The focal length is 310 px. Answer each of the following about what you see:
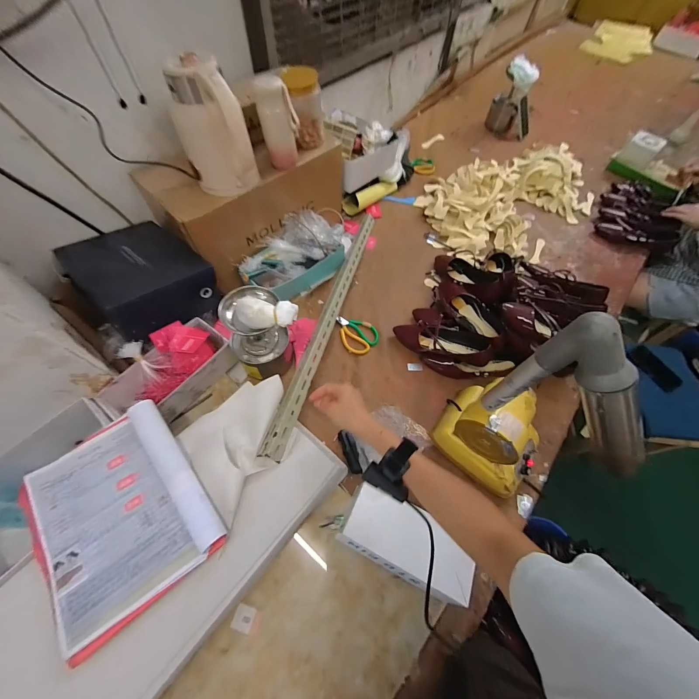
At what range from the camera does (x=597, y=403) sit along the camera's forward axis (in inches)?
15.40

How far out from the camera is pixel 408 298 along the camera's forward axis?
0.982 meters

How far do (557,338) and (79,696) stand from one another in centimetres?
82.1

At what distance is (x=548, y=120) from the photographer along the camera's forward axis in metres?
1.571

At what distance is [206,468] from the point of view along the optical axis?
22.83 inches

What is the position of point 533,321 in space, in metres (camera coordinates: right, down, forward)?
(0.441, -0.067, 0.738)

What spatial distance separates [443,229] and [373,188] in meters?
0.302

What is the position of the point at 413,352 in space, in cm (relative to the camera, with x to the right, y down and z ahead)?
(18.1, 0.8, 87.3)

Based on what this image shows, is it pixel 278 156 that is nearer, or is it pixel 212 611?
pixel 212 611

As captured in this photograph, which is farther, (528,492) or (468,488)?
(528,492)

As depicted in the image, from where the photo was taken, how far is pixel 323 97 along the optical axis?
1.069m

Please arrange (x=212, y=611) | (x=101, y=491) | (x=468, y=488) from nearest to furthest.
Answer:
(x=468, y=488) < (x=212, y=611) < (x=101, y=491)

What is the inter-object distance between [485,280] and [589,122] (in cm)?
137.0

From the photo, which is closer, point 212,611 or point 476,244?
point 212,611

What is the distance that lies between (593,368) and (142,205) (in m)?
1.066

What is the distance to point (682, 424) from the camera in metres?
1.038

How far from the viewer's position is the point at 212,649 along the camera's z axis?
55.0 cm

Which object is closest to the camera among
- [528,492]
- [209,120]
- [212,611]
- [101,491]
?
[212,611]

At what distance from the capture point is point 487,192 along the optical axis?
1203 mm

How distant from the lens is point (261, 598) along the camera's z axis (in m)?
0.591

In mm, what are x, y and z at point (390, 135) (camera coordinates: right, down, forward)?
(135, -707, 1014)

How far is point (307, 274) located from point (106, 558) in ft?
2.410

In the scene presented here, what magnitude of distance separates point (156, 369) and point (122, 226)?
17.07 inches
